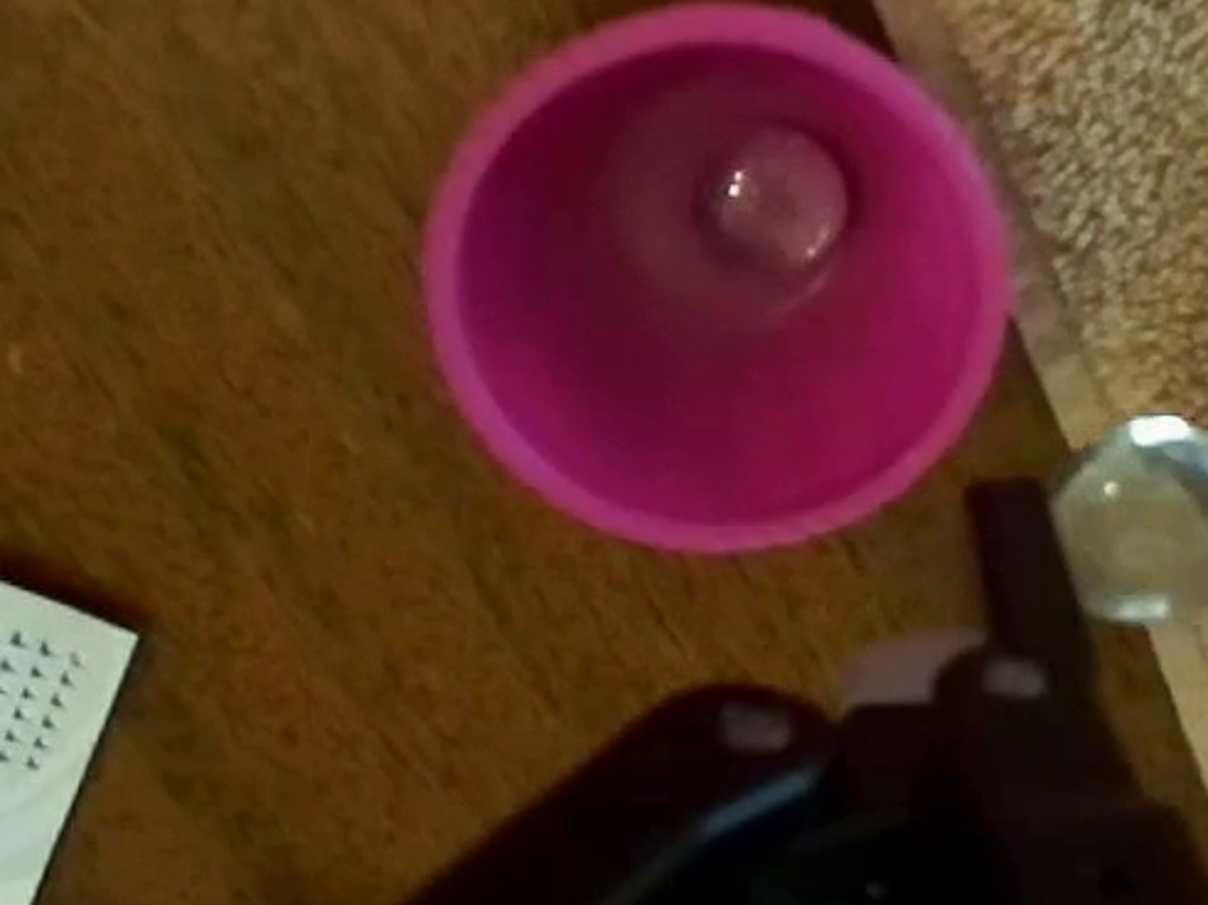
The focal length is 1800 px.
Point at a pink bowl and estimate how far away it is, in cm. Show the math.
Position in the image: (712, 414)
Edge pixels: (516, 81), (916, 481)
Size in pixels = sqrt((916 - 516)^2 + (481 - 81)^2) = 566 px
Physical size ≈ 6.2 cm
Distance = focal length * physical size / size in pixels = 1800 * 6.2 / 566 = 19.7 cm
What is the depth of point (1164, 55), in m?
0.21
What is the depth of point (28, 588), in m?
0.24
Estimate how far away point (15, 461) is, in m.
0.23
